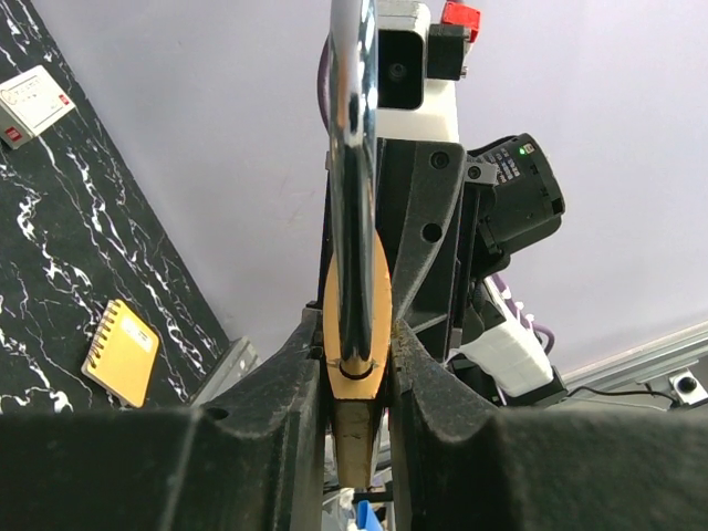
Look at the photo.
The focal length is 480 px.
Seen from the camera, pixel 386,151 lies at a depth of 212 mm.
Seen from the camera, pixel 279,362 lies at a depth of 104 mm.
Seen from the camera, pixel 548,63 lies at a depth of 650 mm.
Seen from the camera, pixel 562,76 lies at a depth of 653 mm.
